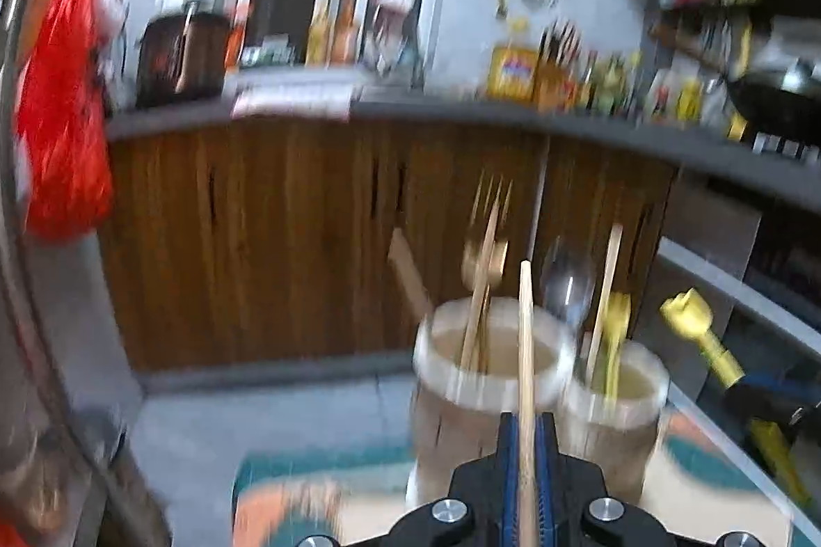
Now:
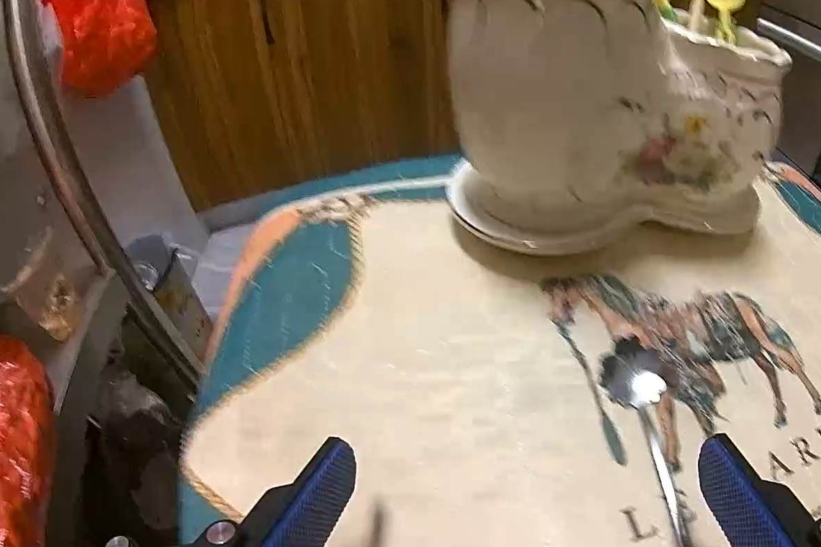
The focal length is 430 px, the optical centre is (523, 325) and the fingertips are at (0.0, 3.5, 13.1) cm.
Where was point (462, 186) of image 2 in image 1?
[416, 493]
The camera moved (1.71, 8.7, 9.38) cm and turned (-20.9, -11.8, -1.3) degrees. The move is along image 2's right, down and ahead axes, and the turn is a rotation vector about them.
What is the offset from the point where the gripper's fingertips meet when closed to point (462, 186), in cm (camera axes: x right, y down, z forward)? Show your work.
Match in image 1: (416, 493)
Lens distortion: too large to triangulate
Depth by eye ~ 21.7 cm
Right of the camera ~ -3.2 cm
Down from the camera ~ -7.3 cm
Offset = (right, down, depth) - fingertips = (-3.2, -7.3, 21.7) - (0.0, 3.5, 13.1) = (-3.2, -10.8, 8.6) cm
Between the fingers? no
